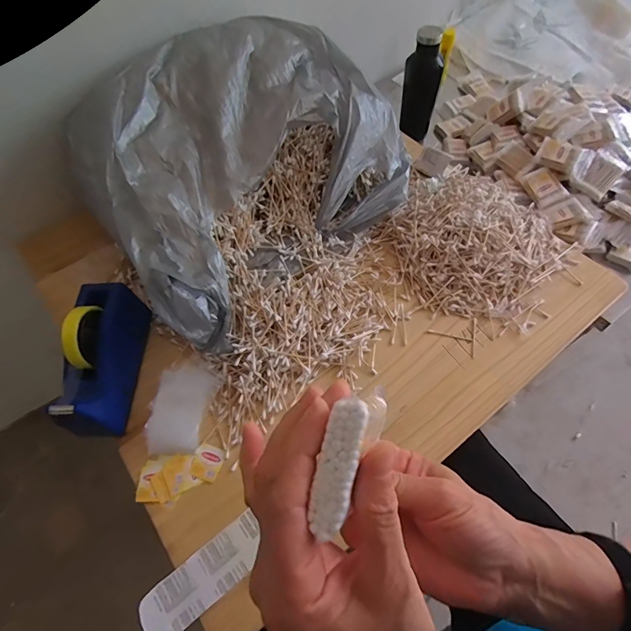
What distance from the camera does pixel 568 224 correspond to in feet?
2.30

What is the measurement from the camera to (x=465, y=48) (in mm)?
985

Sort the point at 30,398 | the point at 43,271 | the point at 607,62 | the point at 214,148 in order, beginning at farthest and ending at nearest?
1. the point at 30,398
2. the point at 607,62
3. the point at 43,271
4. the point at 214,148

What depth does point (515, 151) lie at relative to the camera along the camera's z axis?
75.8 cm

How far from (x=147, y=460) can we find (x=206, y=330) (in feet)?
0.64

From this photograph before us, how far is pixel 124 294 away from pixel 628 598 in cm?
61.4

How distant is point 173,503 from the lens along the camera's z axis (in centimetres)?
51.9

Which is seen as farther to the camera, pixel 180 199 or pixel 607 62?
pixel 607 62

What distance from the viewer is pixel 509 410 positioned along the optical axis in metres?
1.01

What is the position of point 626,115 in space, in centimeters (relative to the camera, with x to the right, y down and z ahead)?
(59.1, -37.9, 76.2)

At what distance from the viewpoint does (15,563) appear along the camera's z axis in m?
0.90

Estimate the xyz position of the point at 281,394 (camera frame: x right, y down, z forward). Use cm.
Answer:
(-4.9, 11.3, 57.4)

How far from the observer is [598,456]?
0.96 meters

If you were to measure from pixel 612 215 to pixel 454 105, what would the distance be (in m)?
0.43

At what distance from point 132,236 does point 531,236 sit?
24.42 inches

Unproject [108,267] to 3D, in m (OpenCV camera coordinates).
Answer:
(-0.349, -0.081, 0.676)

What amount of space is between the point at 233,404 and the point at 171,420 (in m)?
0.09

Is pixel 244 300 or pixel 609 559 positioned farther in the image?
pixel 244 300

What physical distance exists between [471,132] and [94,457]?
120.2 centimetres

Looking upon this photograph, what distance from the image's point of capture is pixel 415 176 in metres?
0.78

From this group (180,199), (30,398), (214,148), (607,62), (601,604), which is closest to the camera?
(601,604)

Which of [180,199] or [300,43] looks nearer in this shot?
[180,199]

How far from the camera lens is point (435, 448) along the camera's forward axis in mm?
547
